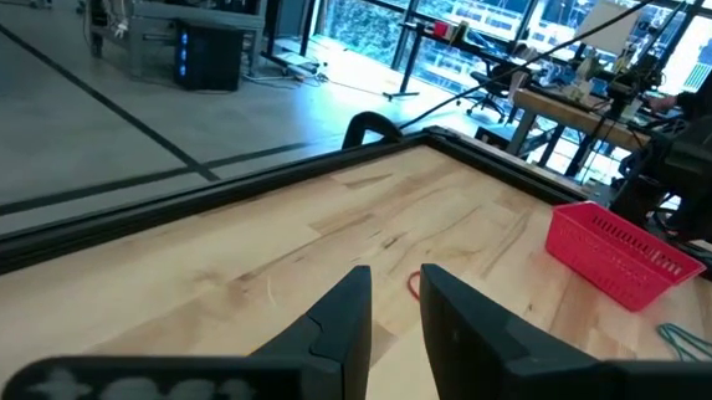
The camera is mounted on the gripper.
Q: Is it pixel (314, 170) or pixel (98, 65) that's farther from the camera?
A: Probably pixel (98, 65).
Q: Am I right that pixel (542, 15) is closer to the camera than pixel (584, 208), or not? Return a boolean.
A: False
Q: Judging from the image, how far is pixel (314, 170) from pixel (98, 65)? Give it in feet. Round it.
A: My estimate is 11 feet.
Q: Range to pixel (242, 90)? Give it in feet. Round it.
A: I'd say 12 feet.
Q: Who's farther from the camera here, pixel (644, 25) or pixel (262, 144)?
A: That would be pixel (262, 144).
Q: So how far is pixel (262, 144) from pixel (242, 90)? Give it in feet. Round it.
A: 4 feet or so.
